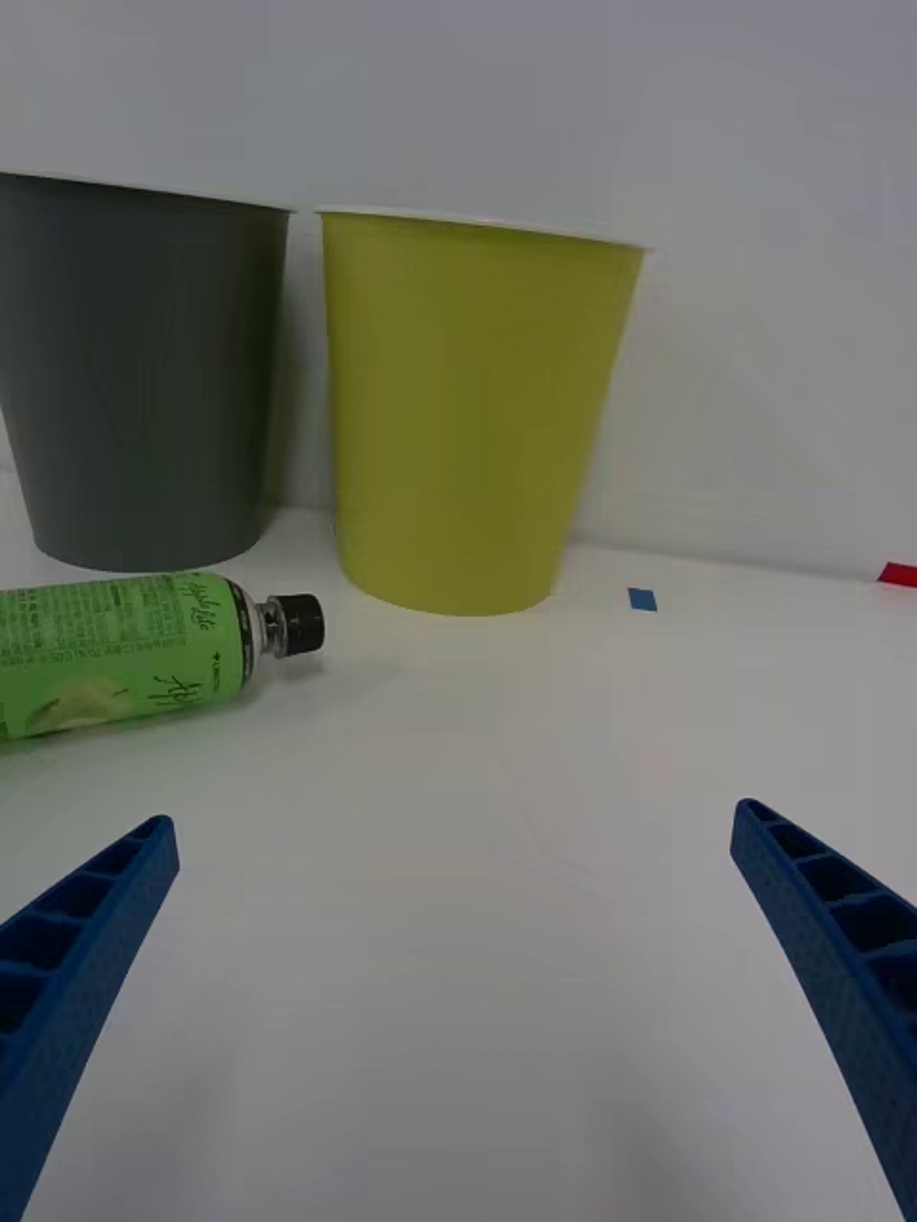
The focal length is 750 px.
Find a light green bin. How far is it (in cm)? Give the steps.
Pixel: (476, 411)
Endpoints: (442, 614), (483, 226)
Apparent size = sqrt((483 - 442)^2 + (614 - 226)^2) = 390 px
True size: about 22.9 cm
Distance = focal length * true size / apparent size = 750 * 22.9 / 390 = 44.0 cm
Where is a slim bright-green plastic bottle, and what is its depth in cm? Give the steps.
Pixel: (134, 653)
Endpoints: (151, 575), (166, 713)
Apparent size = sqrt((166 - 151)^2 + (713 - 575)^2) = 139 px
True size: about 6.4 cm
Distance = focal length * true size / apparent size = 750 * 6.4 / 139 = 34.5 cm
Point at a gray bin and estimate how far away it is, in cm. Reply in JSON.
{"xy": [140, 373], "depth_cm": 43.5}
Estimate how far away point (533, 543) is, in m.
0.487
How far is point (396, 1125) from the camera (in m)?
0.203
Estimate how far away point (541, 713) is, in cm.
39.9
